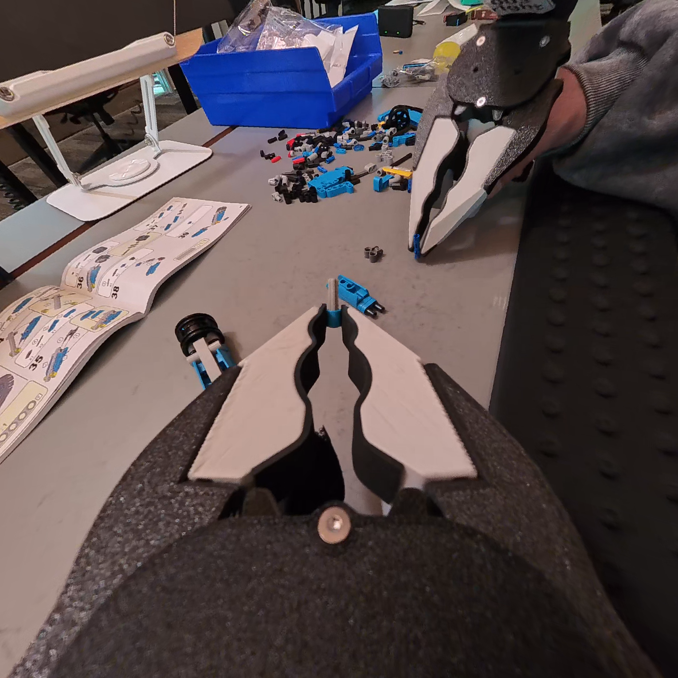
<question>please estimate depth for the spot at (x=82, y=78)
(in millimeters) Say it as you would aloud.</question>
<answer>three hundred eight millimetres</answer>
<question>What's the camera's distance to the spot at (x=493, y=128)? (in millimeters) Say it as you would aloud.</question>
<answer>two hundred eleven millimetres</answer>
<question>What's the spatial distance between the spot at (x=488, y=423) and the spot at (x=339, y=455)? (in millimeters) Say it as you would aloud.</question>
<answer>one hundred eighteen millimetres</answer>
